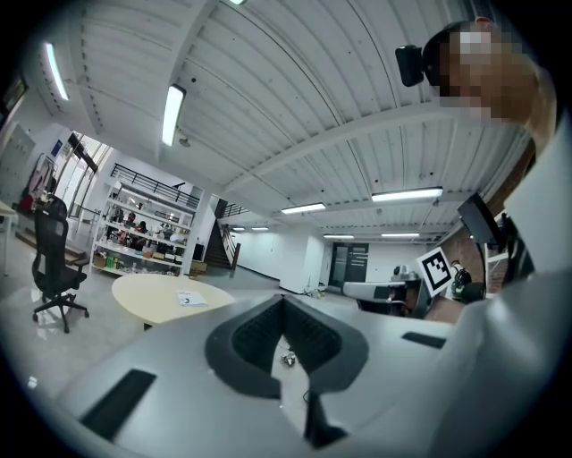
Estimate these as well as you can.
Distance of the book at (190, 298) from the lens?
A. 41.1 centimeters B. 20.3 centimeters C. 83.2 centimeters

C

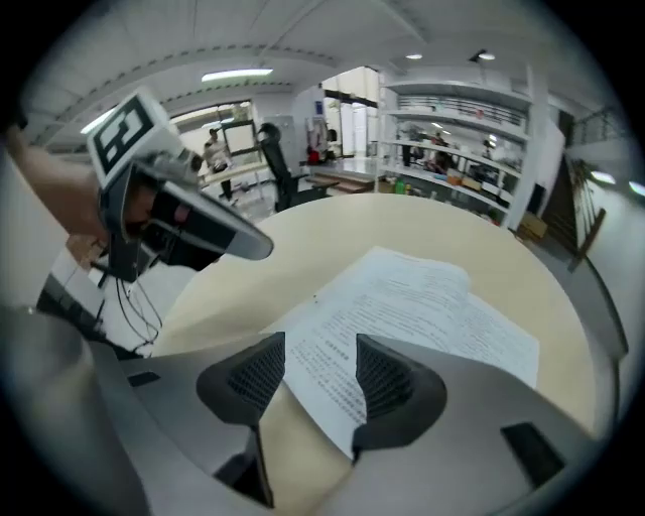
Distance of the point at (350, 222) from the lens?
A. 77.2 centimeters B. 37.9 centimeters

B

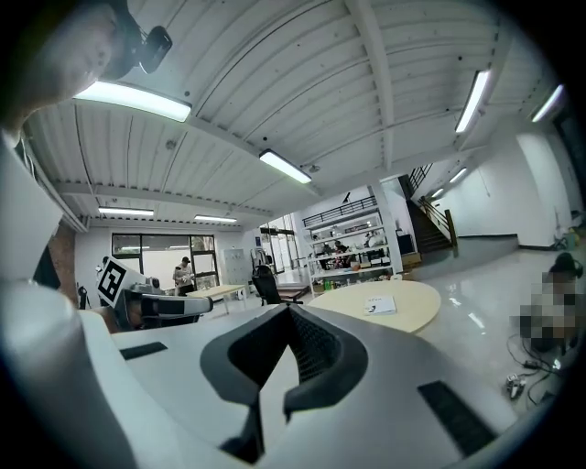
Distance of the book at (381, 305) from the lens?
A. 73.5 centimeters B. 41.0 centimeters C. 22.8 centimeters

A

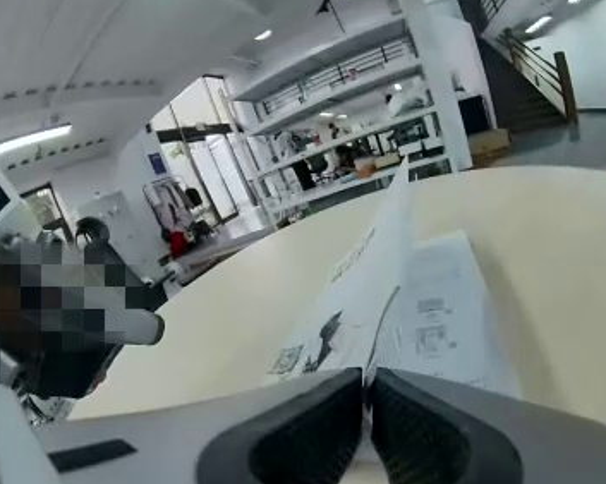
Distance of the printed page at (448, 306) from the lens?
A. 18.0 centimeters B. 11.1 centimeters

A

